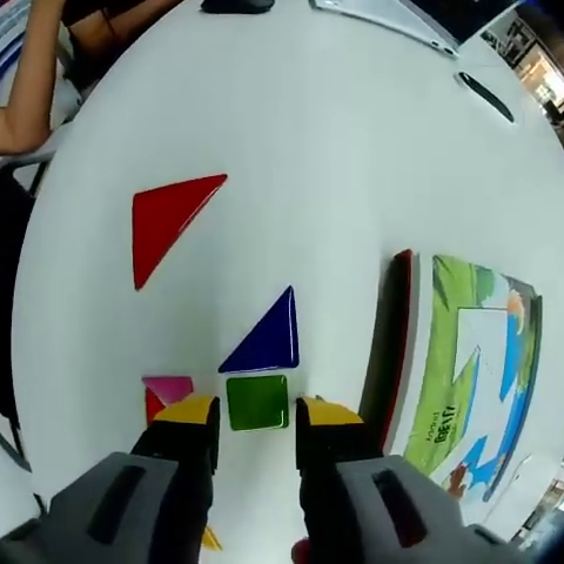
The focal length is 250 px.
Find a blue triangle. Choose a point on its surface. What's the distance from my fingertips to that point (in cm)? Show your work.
Where the fingertips would meet: pixel (277, 384), depth ≈ 12.8 cm
Blue triangle: pixel (268, 347), depth ≈ 12.6 cm
Forward = object depth - fingertip depth = 12.6 - 12.8 = -0.2 cm
Right of the fingertips ≈ -0.5 cm
Down from the fingertips ≈ -2.2 cm
Straight-line distance = √(forward² + right² + down²) = √((-0.2)² + (-0.5)² + (-2.2)²) = 2.3 cm
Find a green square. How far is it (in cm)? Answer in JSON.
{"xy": [257, 398], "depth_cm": 12.3}
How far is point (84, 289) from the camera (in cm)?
12.9
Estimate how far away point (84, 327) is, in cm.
12.6
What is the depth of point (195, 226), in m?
0.133
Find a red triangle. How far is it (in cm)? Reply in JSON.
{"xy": [163, 212], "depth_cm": 13.4}
